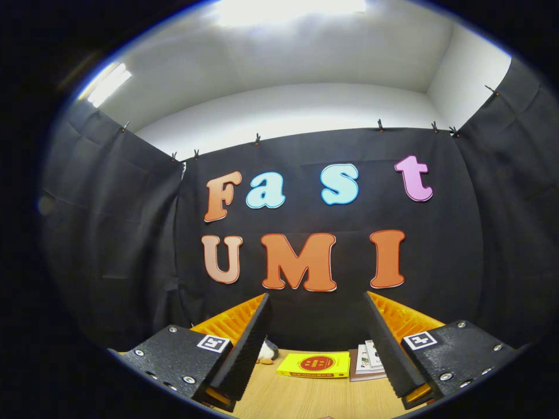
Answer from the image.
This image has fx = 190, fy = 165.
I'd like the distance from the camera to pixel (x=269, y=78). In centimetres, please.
Somewhere near 174.2 centimetres.
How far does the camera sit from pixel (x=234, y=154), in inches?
Roughly 49.9 inches from the viewpoint.
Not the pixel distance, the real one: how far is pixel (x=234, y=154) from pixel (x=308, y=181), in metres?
Close to 0.635 metres.
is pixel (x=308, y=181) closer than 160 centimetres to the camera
yes
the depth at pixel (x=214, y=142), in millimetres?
That's 1743 millimetres.
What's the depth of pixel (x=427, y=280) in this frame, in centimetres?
Around 57.5 centimetres.
